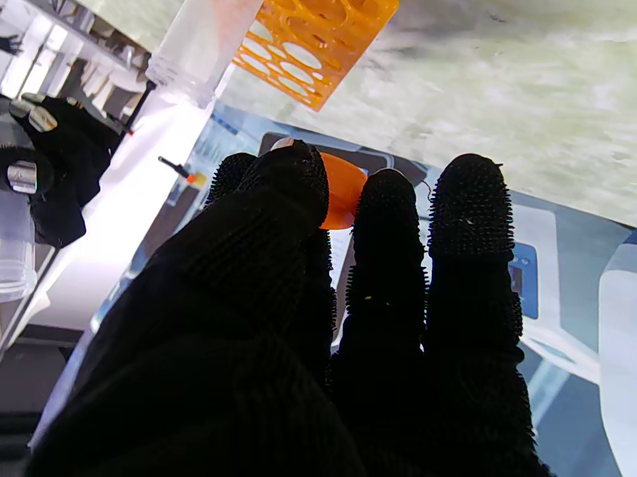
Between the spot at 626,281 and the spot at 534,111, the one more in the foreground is the spot at 534,111.
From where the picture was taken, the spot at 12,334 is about 116.1 centimeters away.
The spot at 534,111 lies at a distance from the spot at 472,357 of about 23.8 centimeters.
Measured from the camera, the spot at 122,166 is 127.1 centimeters away.
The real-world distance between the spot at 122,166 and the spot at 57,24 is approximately 53.2 centimeters.
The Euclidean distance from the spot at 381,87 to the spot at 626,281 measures 40.1 centimeters.
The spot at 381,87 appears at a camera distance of 36.1 centimeters.
